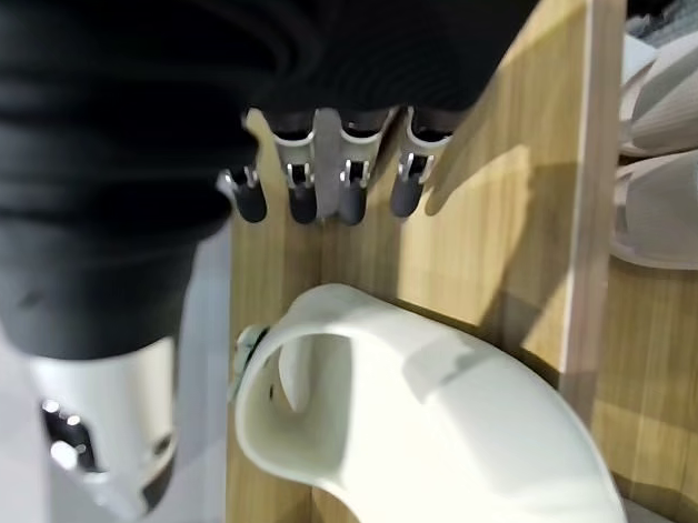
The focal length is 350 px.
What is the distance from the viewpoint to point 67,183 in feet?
0.150

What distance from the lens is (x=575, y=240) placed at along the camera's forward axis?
0.109 metres

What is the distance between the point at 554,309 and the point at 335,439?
4.64 inches

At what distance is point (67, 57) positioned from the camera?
1.57 inches

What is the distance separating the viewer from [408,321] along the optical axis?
0.130 meters

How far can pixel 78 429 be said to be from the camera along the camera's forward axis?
60 mm

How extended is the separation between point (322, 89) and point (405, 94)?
17mm

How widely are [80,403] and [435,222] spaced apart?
140 millimetres

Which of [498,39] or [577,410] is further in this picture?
[577,410]

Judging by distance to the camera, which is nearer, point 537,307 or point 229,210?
point 229,210

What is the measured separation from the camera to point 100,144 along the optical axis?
1.77 inches

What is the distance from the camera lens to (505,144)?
0.426 feet

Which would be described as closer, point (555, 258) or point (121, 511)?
point (121, 511)

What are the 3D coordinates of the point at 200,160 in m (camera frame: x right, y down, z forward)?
(-0.023, -0.016, 0.054)

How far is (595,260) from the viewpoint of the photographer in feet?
0.363

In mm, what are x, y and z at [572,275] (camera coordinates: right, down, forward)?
(67, 5, 109)

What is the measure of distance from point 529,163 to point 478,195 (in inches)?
0.87

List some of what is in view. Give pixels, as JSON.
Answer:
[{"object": "white slipper", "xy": [427, 430]}]
